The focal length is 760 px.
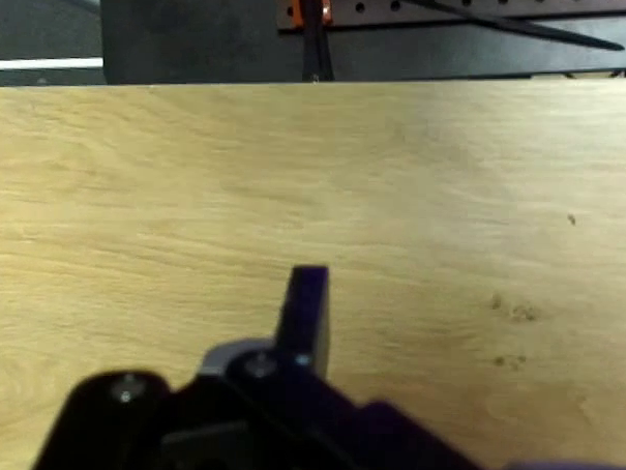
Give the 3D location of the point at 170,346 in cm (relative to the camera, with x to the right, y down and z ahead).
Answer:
(-8.1, 6.4, 44.6)

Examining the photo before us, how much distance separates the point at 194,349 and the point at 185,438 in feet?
1.10

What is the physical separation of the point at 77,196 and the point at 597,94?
297 mm

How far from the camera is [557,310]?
1.283 ft

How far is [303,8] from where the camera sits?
1.846 ft

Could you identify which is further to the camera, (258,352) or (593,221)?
(593,221)

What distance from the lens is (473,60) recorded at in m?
0.55

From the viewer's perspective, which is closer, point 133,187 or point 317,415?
point 317,415

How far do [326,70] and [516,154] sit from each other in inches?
8.40

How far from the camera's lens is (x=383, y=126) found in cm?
40.8

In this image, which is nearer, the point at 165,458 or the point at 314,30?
the point at 165,458

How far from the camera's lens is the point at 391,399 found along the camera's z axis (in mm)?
414

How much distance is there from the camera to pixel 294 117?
0.42m

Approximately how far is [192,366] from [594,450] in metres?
0.23

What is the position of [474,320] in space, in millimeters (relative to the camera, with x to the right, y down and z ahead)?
(87, 46, 402)

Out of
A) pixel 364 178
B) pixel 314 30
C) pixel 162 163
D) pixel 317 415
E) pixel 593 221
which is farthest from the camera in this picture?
pixel 314 30

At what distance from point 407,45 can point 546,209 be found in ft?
0.72

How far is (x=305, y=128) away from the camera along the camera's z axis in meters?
0.42

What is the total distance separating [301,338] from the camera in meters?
0.13

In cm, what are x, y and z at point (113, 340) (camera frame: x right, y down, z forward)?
(-11.6, 6.1, 45.5)

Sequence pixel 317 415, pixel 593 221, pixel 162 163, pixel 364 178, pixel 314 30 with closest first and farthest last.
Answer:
pixel 317 415 < pixel 593 221 < pixel 364 178 < pixel 162 163 < pixel 314 30

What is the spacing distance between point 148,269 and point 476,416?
20.3cm

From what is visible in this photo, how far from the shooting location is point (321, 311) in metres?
0.14
